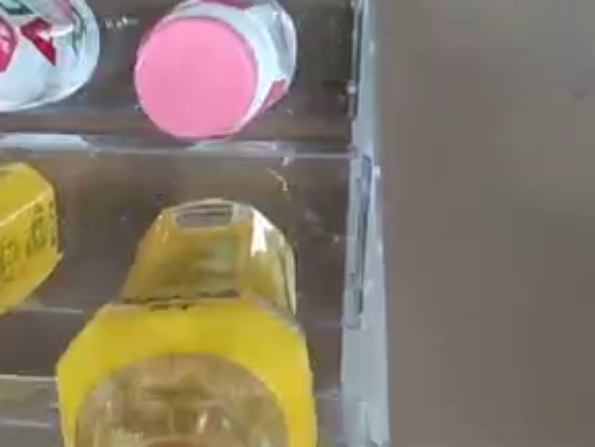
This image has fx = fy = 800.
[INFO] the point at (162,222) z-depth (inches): 12.6
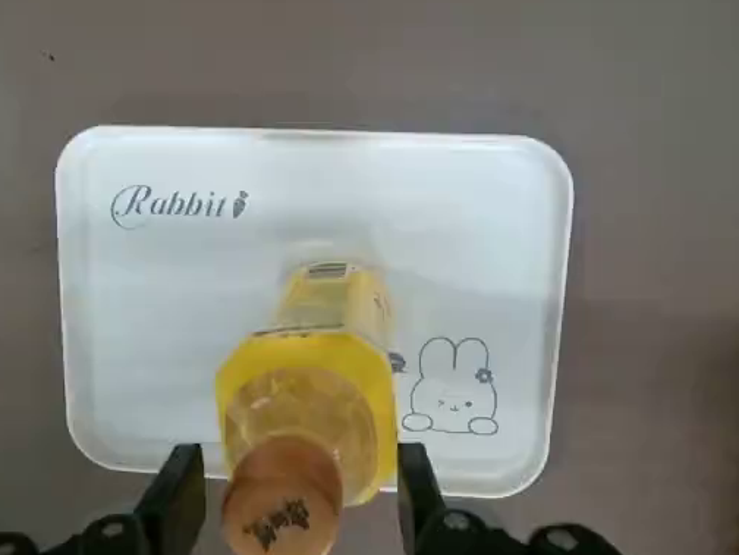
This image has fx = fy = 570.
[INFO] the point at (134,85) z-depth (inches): 13.0
